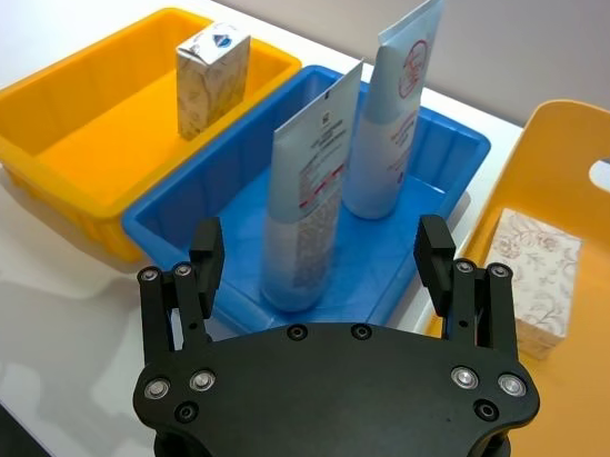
the spot at pixel column 383, row 358 range from camera ... 0.12 meters.
the spot at pixel column 176, row 217 range from camera ... 0.32 meters.
front-most of the spot at pixel column 185, row 239, the spot at pixel column 2, row 425 ... The spot at pixel column 185, row 239.
the spot at pixel column 531, row 321 depth value ... 0.31 meters.
